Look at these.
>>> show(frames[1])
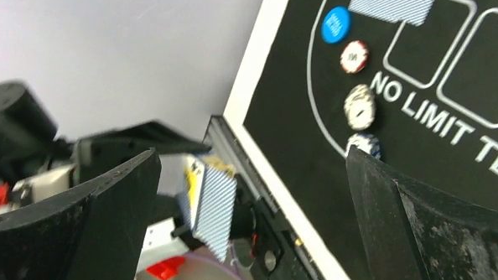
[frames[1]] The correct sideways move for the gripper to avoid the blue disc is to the left.
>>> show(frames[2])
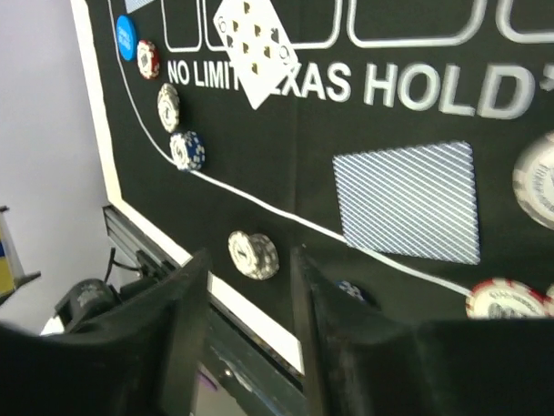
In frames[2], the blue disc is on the left.
